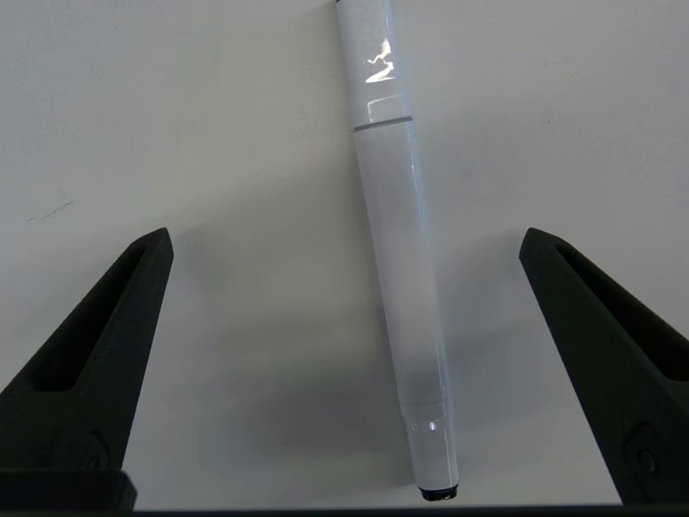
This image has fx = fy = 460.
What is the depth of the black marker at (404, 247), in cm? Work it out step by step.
Actual span ≈ 1.7 cm
Edge pixels: (374, 252), (431, 243)
Span in pixels = √((431 − 374)² + (252 − 243)²) = 58 px
Distance = focal length × actual span ÷ span in pixels = 460 × 1.7 ÷ 58 = 13.5 cm
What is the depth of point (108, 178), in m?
0.14
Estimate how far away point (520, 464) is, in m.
0.15
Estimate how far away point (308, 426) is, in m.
0.16
